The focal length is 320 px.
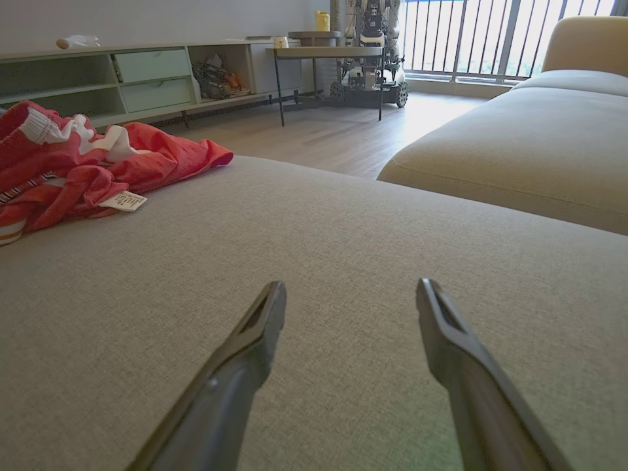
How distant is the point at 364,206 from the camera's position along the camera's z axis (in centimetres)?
29.2

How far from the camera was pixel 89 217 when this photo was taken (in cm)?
31.1

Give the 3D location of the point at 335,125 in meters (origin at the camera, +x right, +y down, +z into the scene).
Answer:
(0.149, -0.749, 2.230)

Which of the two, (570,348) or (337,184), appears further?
(337,184)

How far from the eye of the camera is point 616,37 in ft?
5.663

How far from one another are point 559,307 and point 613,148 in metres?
0.571

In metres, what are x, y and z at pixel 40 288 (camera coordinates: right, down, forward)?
(-0.178, 0.034, 0.224)

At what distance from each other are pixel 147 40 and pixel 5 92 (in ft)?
2.827

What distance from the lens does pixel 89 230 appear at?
289 millimetres

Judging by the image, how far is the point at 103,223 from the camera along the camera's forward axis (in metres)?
0.298

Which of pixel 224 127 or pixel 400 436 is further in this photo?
pixel 224 127

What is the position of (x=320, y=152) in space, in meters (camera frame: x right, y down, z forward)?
(0.037, -0.439, 1.745)

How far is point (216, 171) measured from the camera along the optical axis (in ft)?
1.340

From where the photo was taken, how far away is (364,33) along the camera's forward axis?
2.565m

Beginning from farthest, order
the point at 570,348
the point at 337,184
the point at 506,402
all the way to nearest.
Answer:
1. the point at 337,184
2. the point at 570,348
3. the point at 506,402

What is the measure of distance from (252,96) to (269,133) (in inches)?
20.84

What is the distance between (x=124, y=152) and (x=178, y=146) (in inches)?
2.48

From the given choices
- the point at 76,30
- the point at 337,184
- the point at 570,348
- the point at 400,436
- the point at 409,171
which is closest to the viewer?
the point at 400,436

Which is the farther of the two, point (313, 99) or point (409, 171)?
point (313, 99)

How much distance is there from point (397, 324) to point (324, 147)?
172.6cm

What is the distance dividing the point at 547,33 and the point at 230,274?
12.547ft

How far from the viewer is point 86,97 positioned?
6.520 ft

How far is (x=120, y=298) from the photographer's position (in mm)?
206
